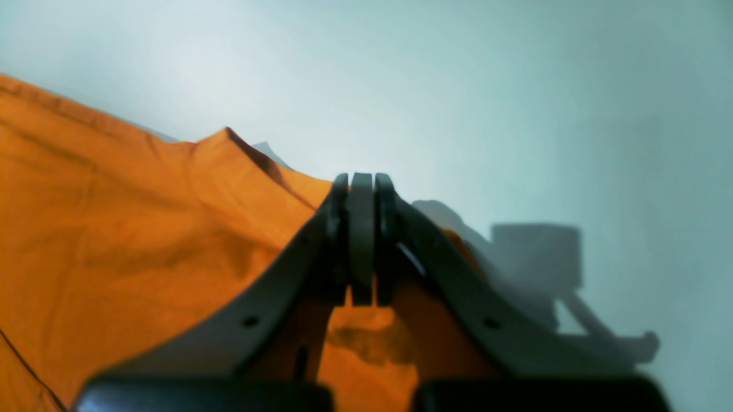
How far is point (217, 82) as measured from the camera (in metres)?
0.213

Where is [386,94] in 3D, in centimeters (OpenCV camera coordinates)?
(1.2, -6.9, 19.5)

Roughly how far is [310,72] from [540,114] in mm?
143

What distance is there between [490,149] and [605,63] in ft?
0.262

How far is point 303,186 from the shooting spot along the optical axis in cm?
19.6

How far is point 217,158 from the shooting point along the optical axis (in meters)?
0.205

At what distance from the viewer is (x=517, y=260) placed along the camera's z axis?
17.7 cm

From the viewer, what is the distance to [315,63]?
20.3 centimetres

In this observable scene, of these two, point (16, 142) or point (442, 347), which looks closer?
point (442, 347)

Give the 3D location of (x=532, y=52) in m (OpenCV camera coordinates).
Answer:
(0.097, -0.090, 0.183)

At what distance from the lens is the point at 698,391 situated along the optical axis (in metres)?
0.159

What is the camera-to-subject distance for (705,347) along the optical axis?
16.0 centimetres

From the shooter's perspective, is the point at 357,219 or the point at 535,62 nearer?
the point at 357,219

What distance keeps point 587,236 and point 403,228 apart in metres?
0.139

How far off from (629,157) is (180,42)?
0.294m

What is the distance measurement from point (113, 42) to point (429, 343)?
0.295 metres

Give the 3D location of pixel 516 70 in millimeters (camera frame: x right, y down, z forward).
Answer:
(88, -80, 184)

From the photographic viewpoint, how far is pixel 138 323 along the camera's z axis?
0.650ft

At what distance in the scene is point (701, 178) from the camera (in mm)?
166

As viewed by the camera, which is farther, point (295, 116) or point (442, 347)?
point (295, 116)
